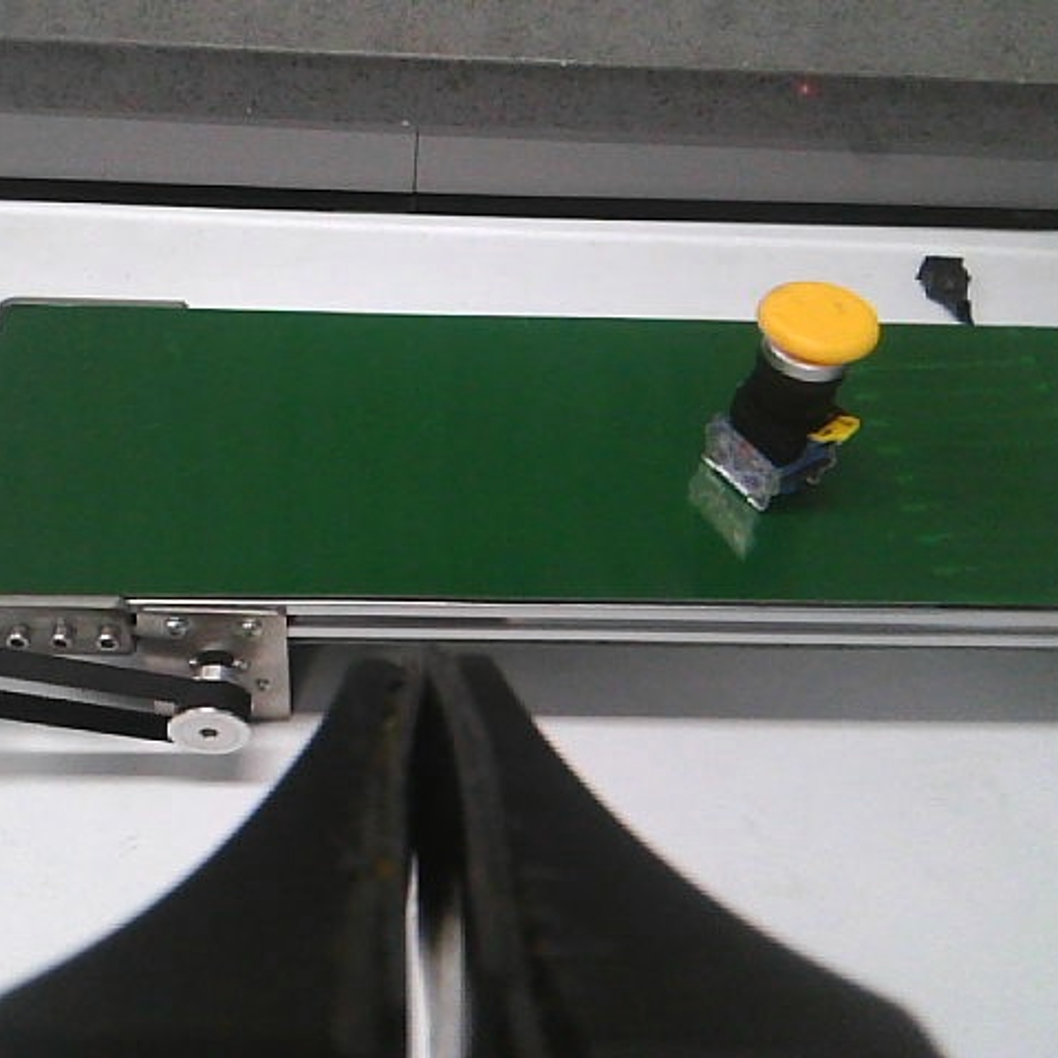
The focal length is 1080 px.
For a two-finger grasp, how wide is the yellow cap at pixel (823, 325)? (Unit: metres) 0.037
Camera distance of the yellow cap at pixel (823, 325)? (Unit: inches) 13.6
